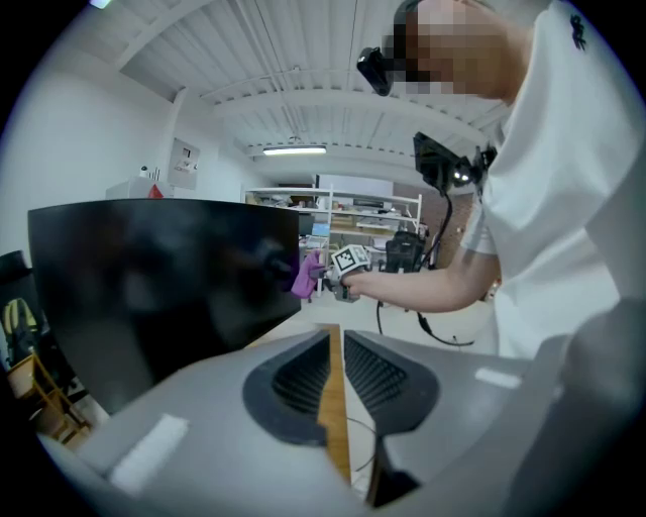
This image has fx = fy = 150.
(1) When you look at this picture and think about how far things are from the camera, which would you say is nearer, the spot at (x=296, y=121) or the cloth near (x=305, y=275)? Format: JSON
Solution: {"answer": "cloth near (x=305, y=275)"}
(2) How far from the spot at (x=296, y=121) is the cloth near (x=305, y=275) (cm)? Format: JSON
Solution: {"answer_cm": 278}
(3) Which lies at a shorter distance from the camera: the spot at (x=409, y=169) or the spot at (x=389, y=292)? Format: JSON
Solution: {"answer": "spot at (x=389, y=292)"}
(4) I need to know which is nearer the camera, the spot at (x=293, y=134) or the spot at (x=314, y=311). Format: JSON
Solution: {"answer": "spot at (x=314, y=311)"}
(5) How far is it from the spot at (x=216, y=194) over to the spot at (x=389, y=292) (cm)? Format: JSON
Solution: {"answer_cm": 290}
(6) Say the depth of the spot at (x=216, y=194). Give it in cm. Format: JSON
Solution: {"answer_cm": 210}
